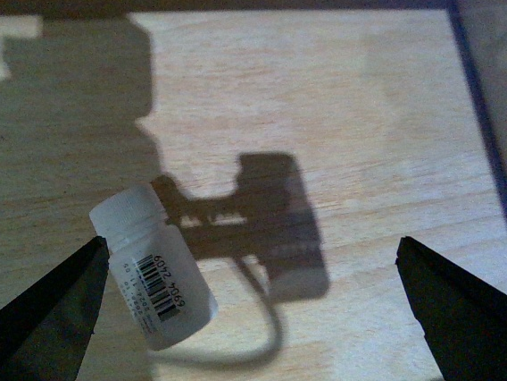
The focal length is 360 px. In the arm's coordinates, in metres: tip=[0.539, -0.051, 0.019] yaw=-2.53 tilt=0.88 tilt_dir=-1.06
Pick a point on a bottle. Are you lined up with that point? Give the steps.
Bottle: pixel (154, 278)
Going straight down, the gripper lands at: (222, 267)
Error right in the image ≈ -0.027 m
Error up in the image ≈ -0.008 m
Image right, in the arm's axes = (cos(yaw), sin(yaw)) = (cos(-2.53), sin(-2.53)) = (-0.819, -0.574)
Image up, in the arm's axes = (-sin(yaw), cos(yaw)) = (0.574, -0.819)
Move = error right × image right + error up × image up = -0.027 × (-0.819, -0.574) + (-0.008) × (0.574, -0.819) = (0.018, 0.022) m
Goal = tip + move = (0.539, -0.051) + (0.018, 0.022) = (0.557, -0.029) m
Length of the move = √(0.018² + 0.022²) = 0.028 m
Lined up (within 0.02 m)? 0.028 ≥ 0.02, so no
